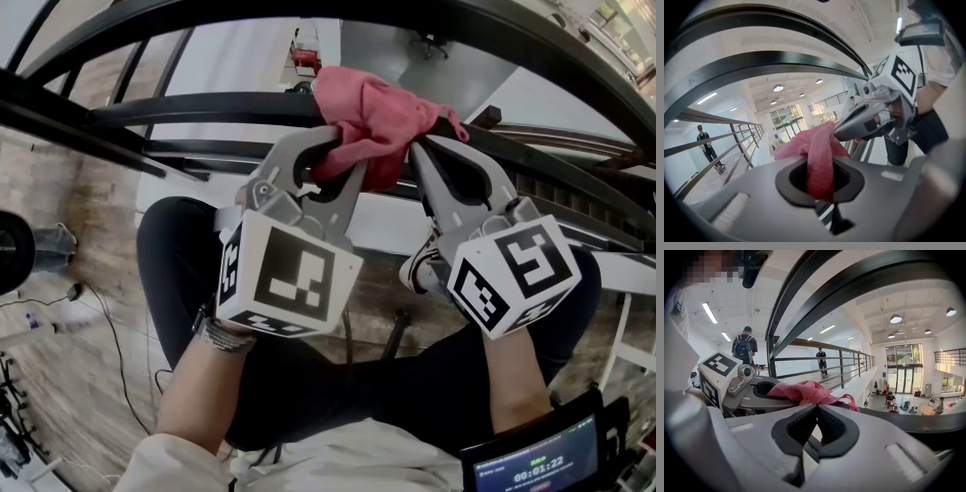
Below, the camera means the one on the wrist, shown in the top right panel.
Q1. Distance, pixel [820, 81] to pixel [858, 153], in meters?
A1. 5.176 meters

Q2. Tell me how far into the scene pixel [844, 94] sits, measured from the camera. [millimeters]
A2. 5185 millimeters

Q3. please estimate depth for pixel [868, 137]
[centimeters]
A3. 14.3 centimeters

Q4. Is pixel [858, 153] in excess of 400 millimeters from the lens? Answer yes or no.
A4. No

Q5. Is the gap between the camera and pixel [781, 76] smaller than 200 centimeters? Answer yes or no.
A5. No

